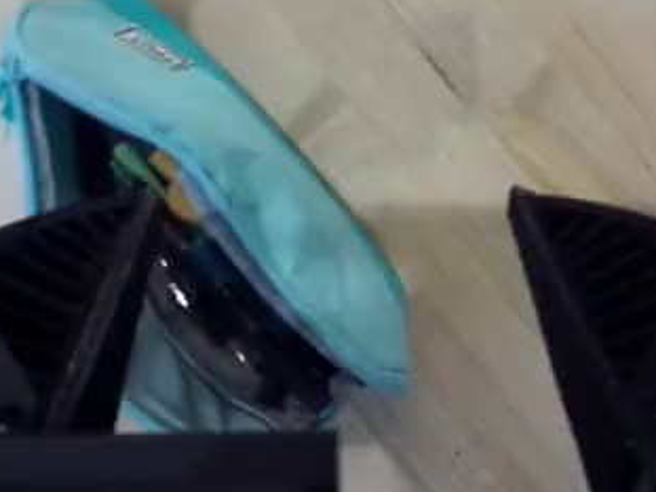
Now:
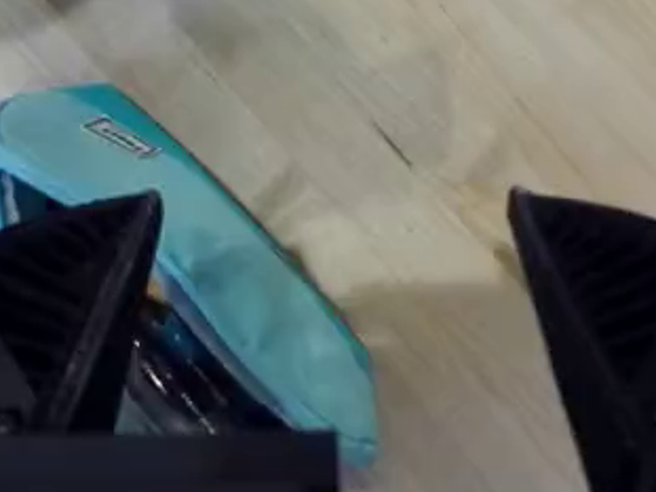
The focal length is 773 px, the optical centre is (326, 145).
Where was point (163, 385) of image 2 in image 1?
[189, 306]
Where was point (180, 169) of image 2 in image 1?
[213, 85]
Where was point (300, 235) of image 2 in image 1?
[336, 157]
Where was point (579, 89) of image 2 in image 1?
[640, 12]
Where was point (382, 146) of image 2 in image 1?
[426, 66]
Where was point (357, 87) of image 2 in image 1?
[401, 2]
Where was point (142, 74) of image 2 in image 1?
out of view
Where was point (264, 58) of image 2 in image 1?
out of view
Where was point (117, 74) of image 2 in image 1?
out of view
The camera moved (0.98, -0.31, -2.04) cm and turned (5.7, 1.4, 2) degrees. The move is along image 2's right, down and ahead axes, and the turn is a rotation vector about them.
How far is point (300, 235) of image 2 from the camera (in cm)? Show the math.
Match in image 1: (336, 157)
Lens distortion: small
Without the rotation = (336, 157) rotated by (-5.7, -1.4, -2) degrees = (319, 234)
Shift in x = 319 − 300 = 19 px
Pixels from centre = 319 − 326 = -7 px
Depth = (focal length × move right − pixels from centre × move ahead) ÷ shift = (773 × 0.98 − (-7) × (-2.04)) ÷ 19 = (757.54 − 14.28) ÷ 19 = 743.26 ÷ 19 = 39.1 cm
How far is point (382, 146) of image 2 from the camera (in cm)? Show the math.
Match in image 1: (426, 66)
Lens distortion: small
Without the rotation = (426, 66) rotated by (-5.7, -1.4, -2) degrees = (405, 140)
Shift in x = 405 − 382 = 23 px
Pixels from centre = 405 − 326 = 79 px
Depth = (focal length × move right − pixels from centre × move ahead) ÷ shift = (773 × 0.98 − 79 × (-2.04)) ÷ 23 = (757.54 − (-161.16)) ÷ 23 = 918.7 ÷ 23 = 39.9 cm
